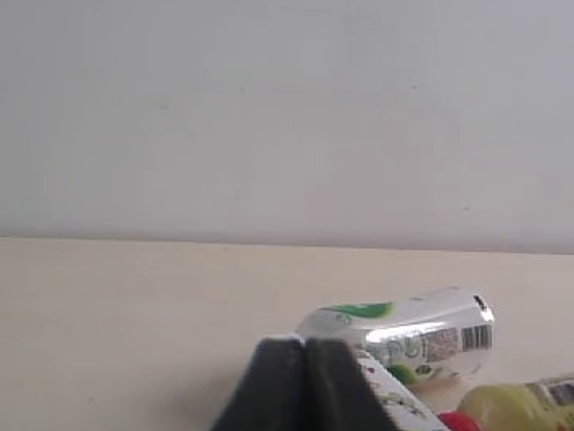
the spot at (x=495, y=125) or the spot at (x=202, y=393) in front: the spot at (x=202, y=393)
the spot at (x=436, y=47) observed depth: 74.3 cm
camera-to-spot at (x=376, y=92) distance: 74.5 cm
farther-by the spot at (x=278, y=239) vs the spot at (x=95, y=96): 11.4 cm
